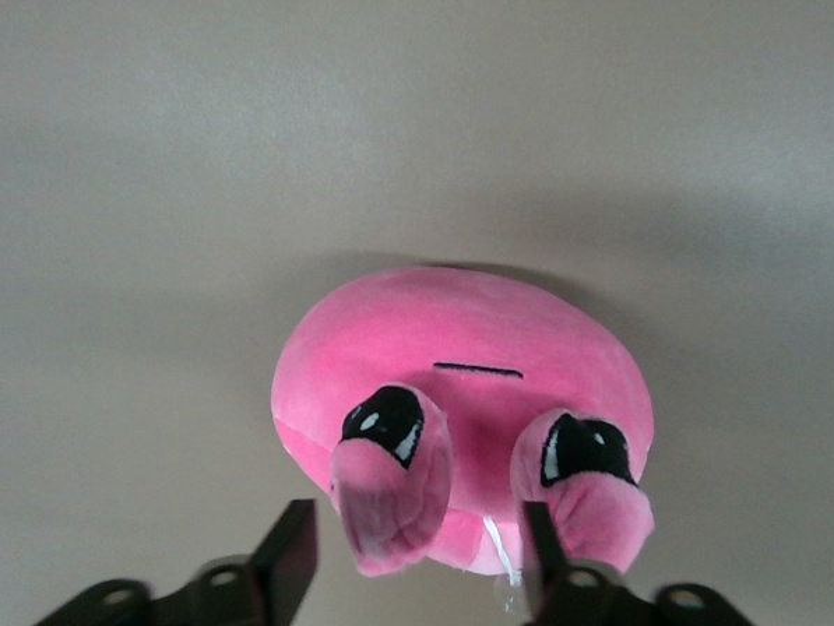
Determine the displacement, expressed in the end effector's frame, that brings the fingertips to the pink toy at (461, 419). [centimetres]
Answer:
Right 1.4 cm / up 3.1 cm / forward 3.4 cm.
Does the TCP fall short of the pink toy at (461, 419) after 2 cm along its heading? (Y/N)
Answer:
Y.
